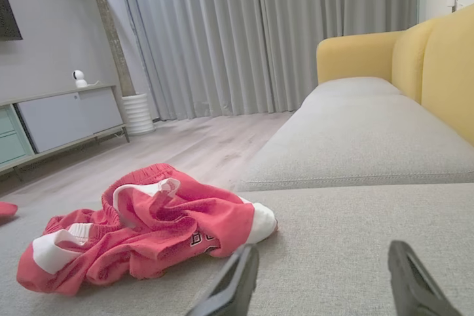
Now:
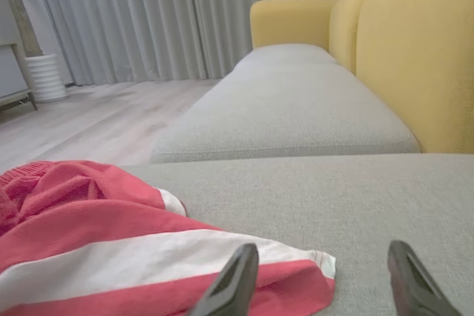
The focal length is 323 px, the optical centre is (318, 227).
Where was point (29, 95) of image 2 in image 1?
[123, 129]
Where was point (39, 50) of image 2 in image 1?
[133, 90]
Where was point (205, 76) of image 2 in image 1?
[273, 110]
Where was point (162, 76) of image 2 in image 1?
[234, 110]
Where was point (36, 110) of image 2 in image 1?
[128, 142]
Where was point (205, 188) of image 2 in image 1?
[300, 214]
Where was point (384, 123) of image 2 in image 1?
[459, 153]
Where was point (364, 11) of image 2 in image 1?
[432, 44]
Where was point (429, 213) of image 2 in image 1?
out of view
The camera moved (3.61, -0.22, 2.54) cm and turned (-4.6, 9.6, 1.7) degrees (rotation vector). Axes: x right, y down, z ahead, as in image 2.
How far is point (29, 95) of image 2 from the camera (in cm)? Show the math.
Match in image 1: (123, 129)
Lens distortion: too large to triangulate
Depth by eye ≈ 241.9 cm
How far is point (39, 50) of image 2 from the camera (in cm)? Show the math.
Match in image 1: (133, 90)
Lens distortion: too large to triangulate
Depth by eye ≈ 271.0 cm
